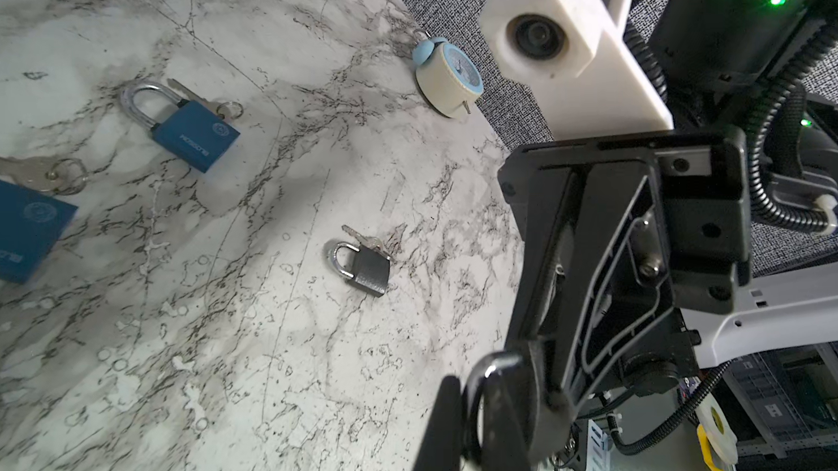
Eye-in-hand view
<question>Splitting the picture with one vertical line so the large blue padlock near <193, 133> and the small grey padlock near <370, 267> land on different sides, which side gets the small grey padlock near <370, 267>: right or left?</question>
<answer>right</answer>
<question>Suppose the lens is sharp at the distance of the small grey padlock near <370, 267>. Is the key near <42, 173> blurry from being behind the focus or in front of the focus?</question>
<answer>in front of the focus</answer>
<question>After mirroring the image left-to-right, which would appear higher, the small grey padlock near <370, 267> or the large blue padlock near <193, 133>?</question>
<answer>the large blue padlock</answer>
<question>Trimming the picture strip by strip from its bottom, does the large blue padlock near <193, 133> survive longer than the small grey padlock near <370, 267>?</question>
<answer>yes</answer>
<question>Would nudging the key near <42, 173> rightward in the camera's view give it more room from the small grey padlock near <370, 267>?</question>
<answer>no</answer>
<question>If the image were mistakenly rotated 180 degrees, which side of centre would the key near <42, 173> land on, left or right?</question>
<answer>right</answer>
